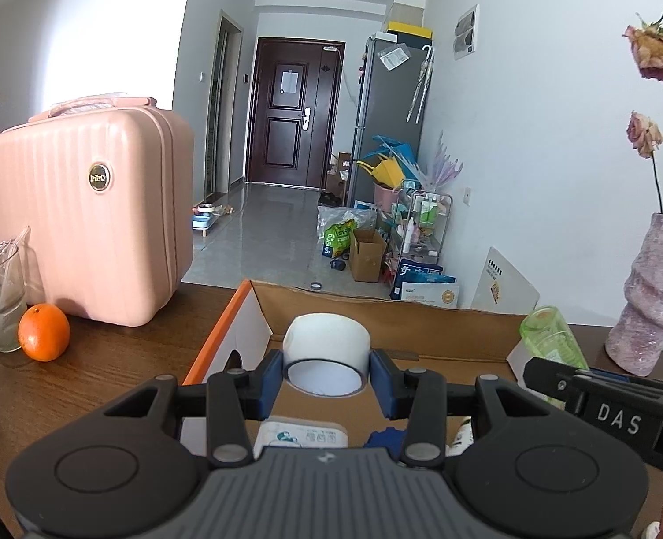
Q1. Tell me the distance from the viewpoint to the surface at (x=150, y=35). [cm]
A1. 175.7 centimeters.

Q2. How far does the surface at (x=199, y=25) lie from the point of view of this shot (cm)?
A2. About 204.5 centimeters.

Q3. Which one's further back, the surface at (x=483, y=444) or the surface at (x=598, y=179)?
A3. Farther: the surface at (x=598, y=179)

